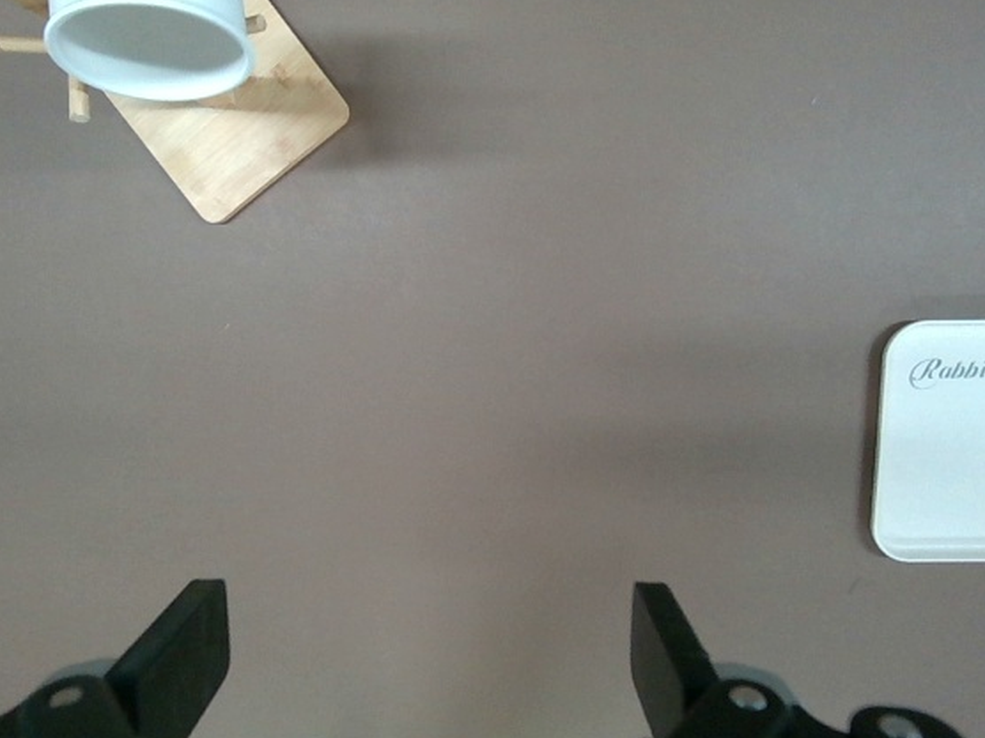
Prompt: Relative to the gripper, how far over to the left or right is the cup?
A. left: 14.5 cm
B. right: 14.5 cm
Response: A

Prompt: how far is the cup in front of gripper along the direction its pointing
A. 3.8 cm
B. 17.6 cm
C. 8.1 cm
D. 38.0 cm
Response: B

